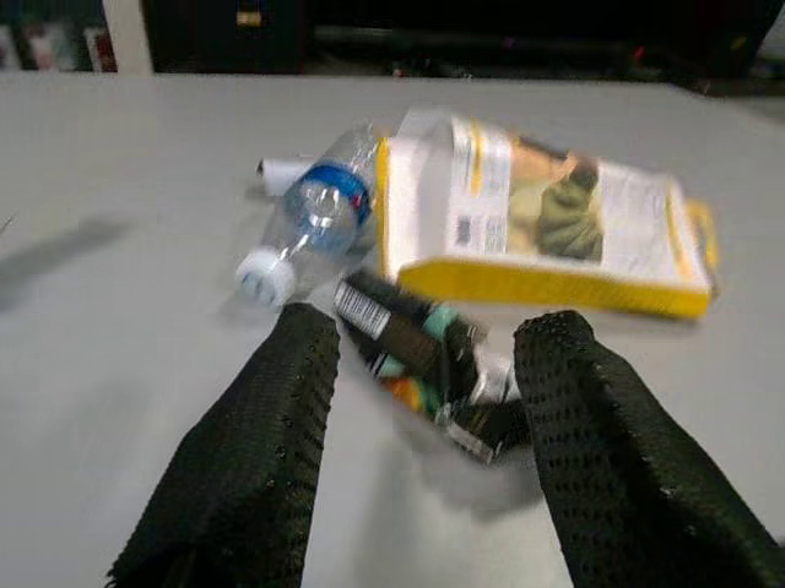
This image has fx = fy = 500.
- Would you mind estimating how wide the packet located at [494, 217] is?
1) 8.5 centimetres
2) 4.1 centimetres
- 1)
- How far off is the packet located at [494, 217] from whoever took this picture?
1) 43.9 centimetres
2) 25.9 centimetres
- 2)
